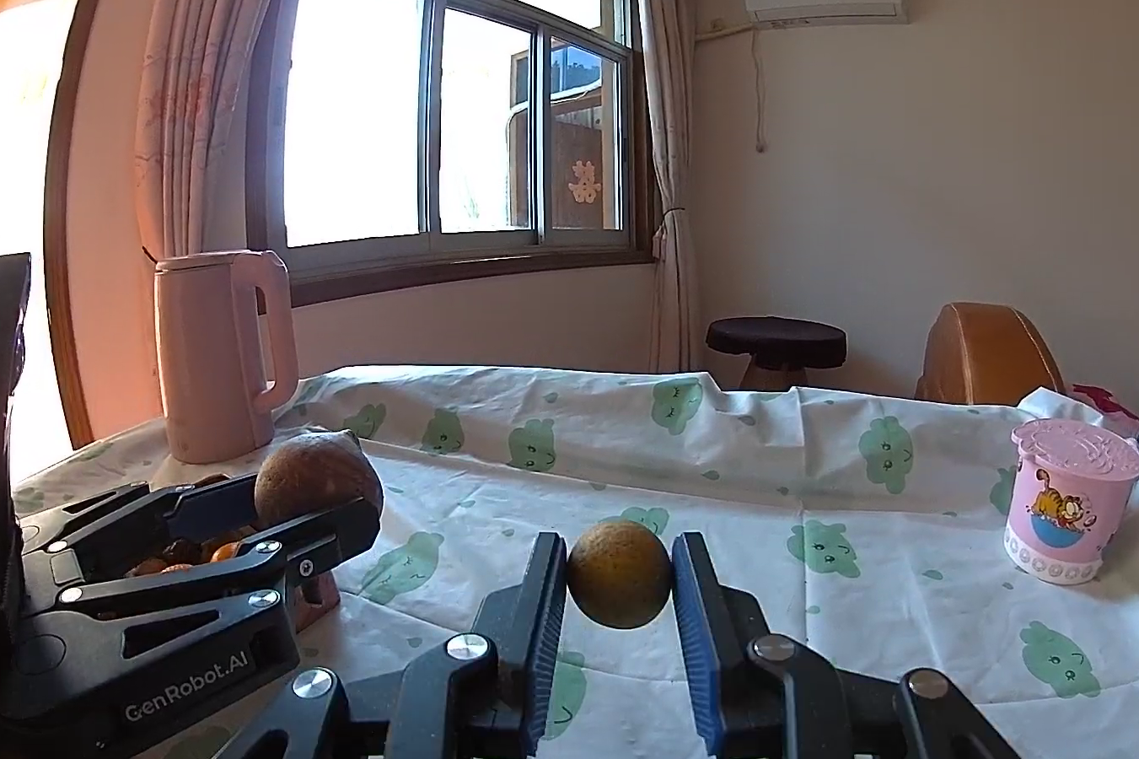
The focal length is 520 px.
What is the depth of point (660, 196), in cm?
228.7
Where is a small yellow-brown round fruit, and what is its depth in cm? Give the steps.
Position in the image: (619, 574)
Opposite edges: (594, 524), (644, 625)
Size in the image = sqrt((644 - 594)^2 + (625 - 524)^2) = 113 px
Real size ≈ 2.6 cm
Depth = focal length * real size / size in the image = 520 * 2.6 / 113 = 12.0 cm
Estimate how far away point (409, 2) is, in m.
1.186
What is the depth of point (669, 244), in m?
2.297
